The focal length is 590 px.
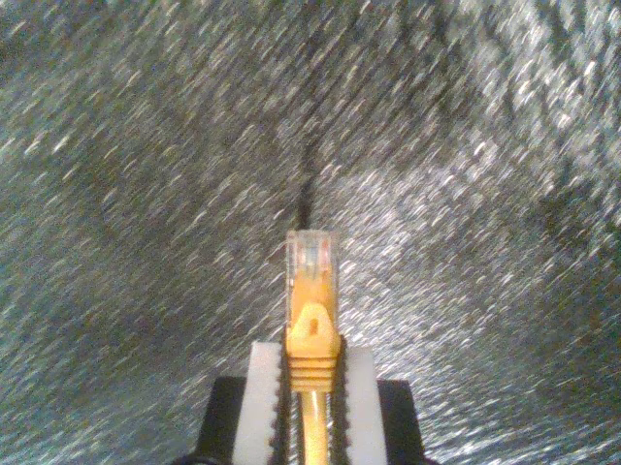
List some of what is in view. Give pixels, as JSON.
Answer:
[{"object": "cable", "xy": [310, 321]}]

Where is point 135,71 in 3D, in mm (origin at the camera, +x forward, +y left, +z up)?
(251, 77, 67)

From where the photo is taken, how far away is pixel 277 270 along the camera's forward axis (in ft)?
0.923

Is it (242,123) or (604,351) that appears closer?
(242,123)

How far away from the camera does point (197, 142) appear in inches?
10.29

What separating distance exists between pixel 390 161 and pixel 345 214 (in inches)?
1.25

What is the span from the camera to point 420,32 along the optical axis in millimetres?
243

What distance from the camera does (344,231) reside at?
274mm

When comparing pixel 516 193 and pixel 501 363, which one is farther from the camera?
pixel 501 363

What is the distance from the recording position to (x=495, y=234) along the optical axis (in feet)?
0.896

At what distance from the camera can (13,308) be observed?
0.957 feet

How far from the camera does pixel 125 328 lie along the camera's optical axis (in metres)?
0.294

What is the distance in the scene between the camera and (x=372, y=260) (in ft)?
0.915

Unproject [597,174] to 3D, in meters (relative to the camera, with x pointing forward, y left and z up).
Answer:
(0.261, -0.123, 0.024)

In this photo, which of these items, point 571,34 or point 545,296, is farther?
point 545,296

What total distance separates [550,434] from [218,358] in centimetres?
17.4

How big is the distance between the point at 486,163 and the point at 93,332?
0.205 meters

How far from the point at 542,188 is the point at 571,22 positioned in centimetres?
7.0
